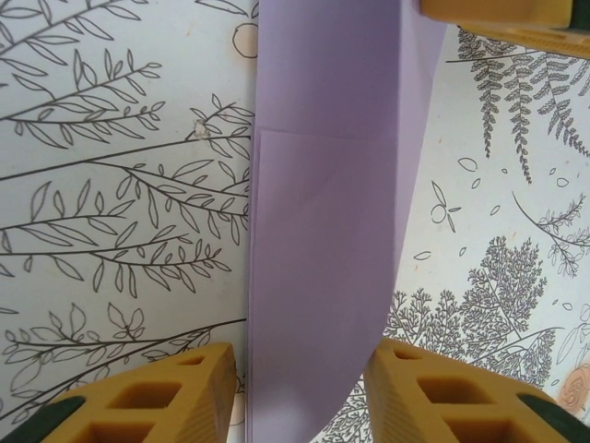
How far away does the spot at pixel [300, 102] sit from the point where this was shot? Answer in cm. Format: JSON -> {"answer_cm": 9.1}
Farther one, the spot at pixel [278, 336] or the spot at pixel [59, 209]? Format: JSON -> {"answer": "spot at pixel [278, 336]"}
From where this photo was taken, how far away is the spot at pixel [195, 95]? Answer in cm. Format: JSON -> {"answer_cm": 8.3}
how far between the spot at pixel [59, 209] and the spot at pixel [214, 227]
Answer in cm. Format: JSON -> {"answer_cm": 3.3}
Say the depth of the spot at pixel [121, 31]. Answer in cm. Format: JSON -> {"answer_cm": 7.5}
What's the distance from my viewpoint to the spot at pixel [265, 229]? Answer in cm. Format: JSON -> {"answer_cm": 9.3}
